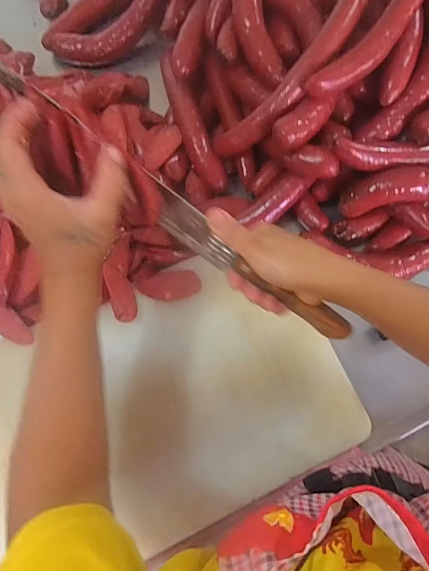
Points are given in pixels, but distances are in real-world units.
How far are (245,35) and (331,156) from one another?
20.5 centimetres

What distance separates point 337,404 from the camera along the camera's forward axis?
0.440m

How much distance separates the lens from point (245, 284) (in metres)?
0.351

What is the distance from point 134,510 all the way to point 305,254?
1.124ft

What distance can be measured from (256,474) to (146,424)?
5.63 inches

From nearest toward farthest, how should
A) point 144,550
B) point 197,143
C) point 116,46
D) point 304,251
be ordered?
point 304,251
point 144,550
point 197,143
point 116,46

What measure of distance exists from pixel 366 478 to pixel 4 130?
447mm

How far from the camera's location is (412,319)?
0.907 feet

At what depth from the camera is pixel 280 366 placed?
18.04 inches

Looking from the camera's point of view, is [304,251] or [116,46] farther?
[116,46]

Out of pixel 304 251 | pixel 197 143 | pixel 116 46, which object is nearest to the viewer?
pixel 304 251

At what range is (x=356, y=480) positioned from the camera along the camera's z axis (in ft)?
1.216

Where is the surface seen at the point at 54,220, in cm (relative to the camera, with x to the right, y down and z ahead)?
(-11.9, -5.0, 29.6)

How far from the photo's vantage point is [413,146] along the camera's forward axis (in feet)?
1.504

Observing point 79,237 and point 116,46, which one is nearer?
point 79,237

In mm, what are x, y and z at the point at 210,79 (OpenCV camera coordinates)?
(-3, -309, 556)

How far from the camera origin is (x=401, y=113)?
448 millimetres

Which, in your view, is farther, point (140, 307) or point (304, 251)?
point (140, 307)

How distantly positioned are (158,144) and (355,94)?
0.900 feet

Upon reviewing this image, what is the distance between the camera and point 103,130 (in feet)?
1.663

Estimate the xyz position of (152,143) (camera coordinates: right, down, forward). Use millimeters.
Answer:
(-83, -201, 534)

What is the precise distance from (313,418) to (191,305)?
0.206 m

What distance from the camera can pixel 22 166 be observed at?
294 mm
